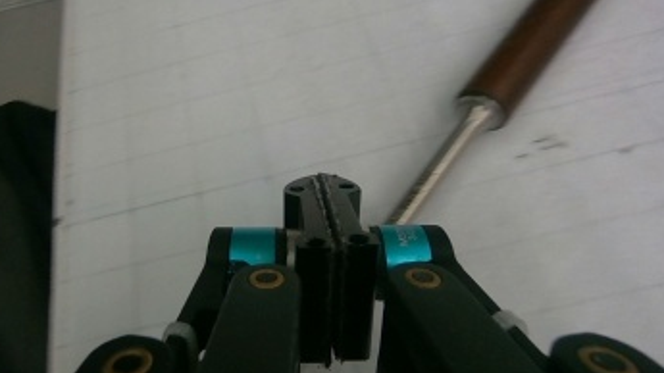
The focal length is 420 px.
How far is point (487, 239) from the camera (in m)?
0.119
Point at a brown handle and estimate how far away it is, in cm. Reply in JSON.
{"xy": [539, 39], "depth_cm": 13.3}
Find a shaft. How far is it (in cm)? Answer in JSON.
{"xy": [443, 162], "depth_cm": 12.9}
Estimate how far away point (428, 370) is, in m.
0.055
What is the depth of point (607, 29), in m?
0.144
